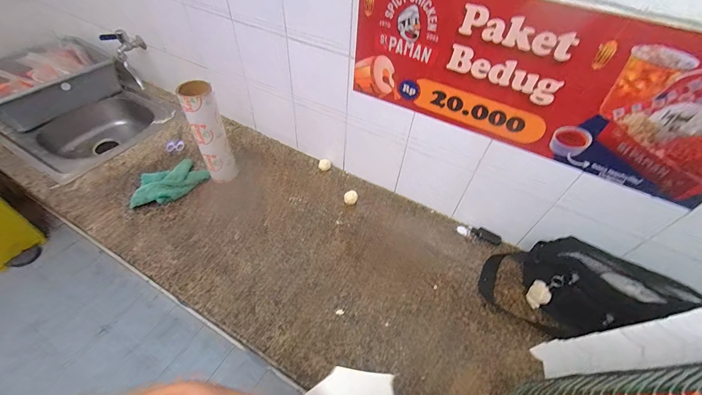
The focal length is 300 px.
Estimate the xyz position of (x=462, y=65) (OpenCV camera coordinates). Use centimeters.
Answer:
(24.0, -28.4, 63.6)

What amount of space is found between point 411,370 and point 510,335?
0.880ft

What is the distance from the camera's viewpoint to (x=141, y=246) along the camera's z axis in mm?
825

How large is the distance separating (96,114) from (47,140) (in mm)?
206

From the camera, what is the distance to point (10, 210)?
154.9cm

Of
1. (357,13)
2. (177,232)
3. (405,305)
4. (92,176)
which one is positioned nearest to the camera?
(357,13)

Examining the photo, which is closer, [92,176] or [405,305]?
[405,305]

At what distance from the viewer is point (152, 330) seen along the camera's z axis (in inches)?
59.54

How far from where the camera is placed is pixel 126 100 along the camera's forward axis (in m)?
1.31

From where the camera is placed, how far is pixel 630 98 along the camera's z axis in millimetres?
532

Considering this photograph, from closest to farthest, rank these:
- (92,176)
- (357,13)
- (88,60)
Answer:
1. (357,13)
2. (92,176)
3. (88,60)

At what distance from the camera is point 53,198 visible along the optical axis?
93.7 cm

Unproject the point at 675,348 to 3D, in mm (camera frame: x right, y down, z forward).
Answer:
(425, 197, 387)

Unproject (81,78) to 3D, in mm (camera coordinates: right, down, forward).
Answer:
(-1058, -465, 1160)

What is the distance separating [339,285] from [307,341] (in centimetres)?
15.5

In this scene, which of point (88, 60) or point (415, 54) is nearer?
point (415, 54)

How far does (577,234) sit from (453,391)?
19.23 inches

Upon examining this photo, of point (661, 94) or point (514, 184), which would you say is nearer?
point (661, 94)

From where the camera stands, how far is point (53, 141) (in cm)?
123.4

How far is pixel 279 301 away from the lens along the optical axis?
2.433ft

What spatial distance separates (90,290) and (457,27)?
2187 millimetres

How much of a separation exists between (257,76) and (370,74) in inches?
19.59

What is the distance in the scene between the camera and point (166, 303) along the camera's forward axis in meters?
1.55
